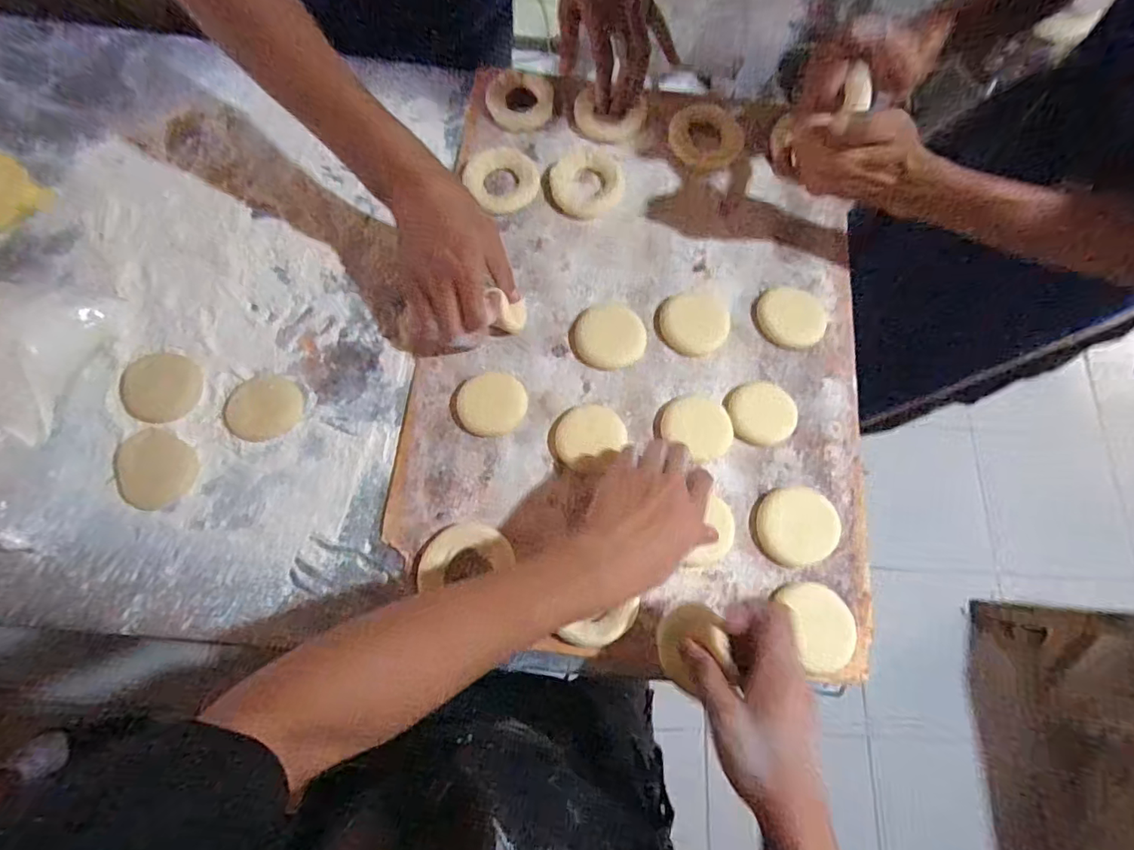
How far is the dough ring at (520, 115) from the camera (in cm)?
57.3
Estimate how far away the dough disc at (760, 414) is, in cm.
48.0
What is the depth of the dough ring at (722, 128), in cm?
57.2
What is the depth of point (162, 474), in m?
0.45
